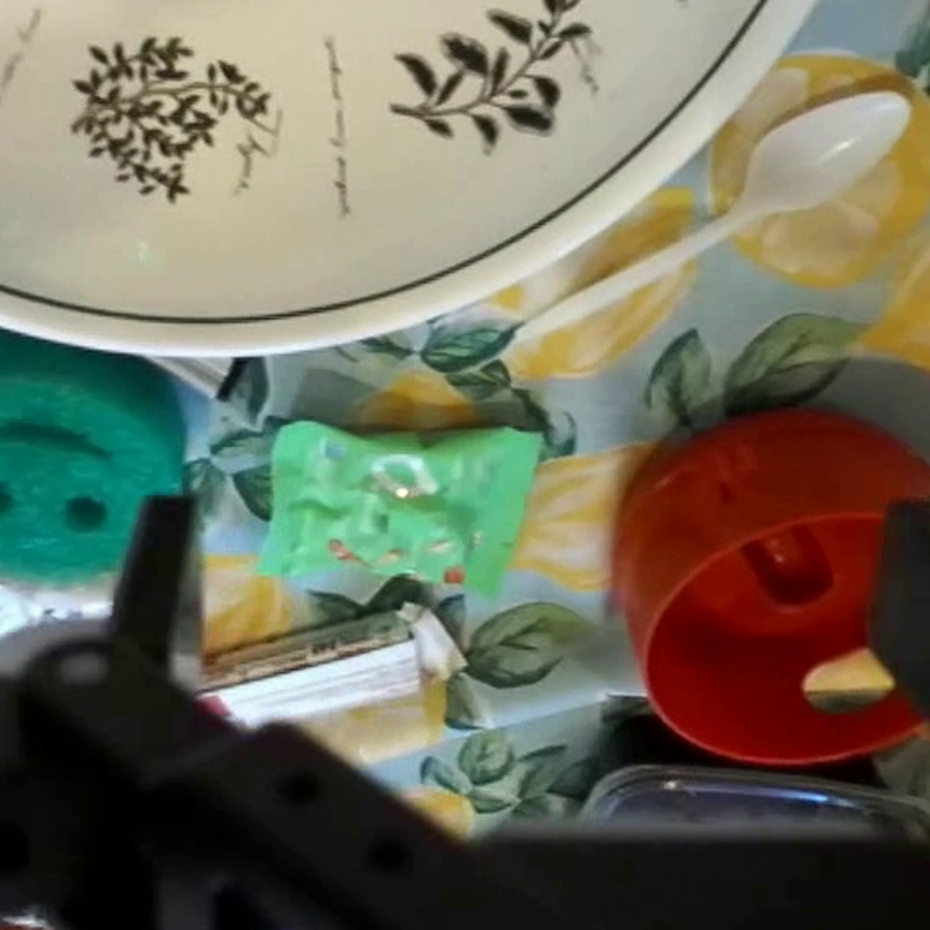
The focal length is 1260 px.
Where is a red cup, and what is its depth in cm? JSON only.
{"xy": [752, 516], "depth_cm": 41.2}
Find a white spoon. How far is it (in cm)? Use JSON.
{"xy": [820, 152], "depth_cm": 39.3}
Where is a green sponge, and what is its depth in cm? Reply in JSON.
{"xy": [40, 447], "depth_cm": 43.0}
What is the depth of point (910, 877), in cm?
9.1
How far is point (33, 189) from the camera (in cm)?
37.2
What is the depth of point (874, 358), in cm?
43.9
